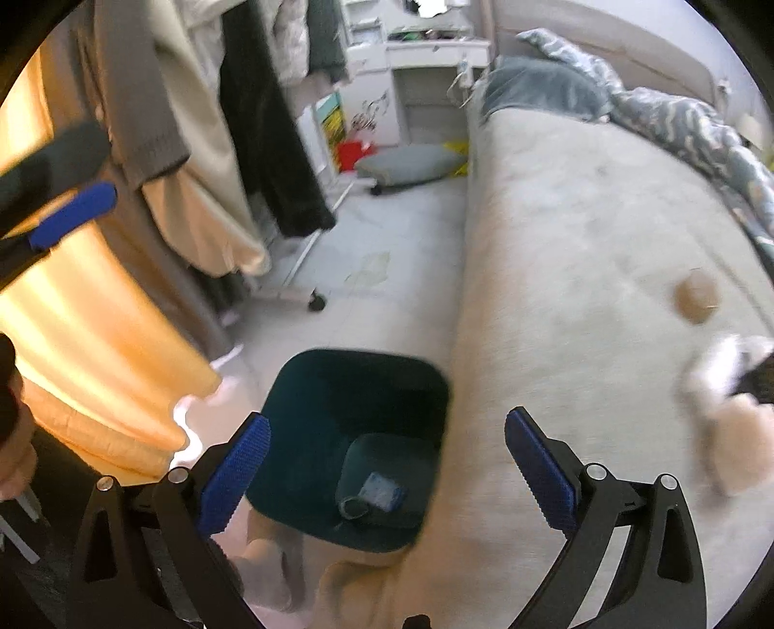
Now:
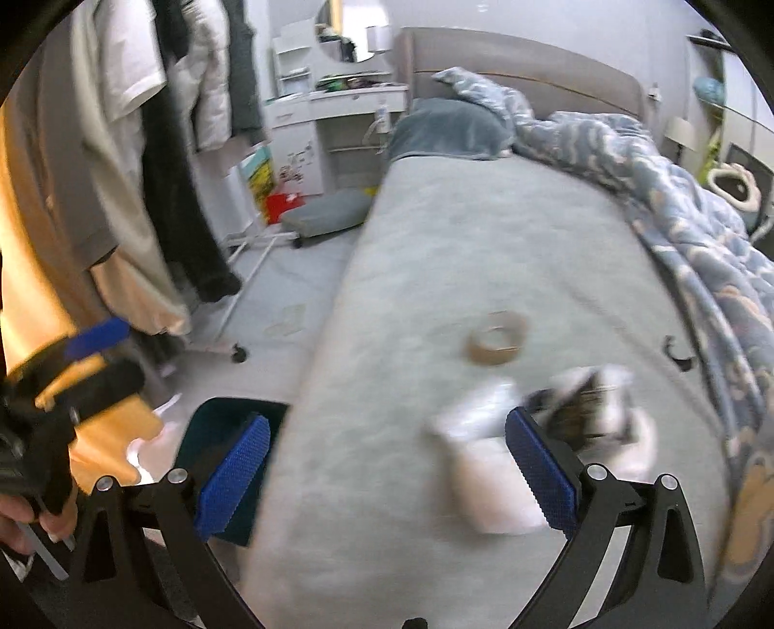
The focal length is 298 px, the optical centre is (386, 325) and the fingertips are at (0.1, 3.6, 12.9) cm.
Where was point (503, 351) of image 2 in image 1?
[708, 309]
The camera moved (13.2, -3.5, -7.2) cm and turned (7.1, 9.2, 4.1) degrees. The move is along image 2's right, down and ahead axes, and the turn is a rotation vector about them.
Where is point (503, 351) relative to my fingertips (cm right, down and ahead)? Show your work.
In image 1: (708, 309)
Lens distortion: too large to triangulate
Depth by eye: about 23.9 cm
Right of the camera: about 9.9 cm
Down from the camera: about 2.2 cm
From the fingertips = (right, down, depth) - fingertips = (9.9, 2.2, 23.9) - (0.1, 3.6, 12.9) = (9.8, -1.4, 11.0) cm
Between the fingers? no
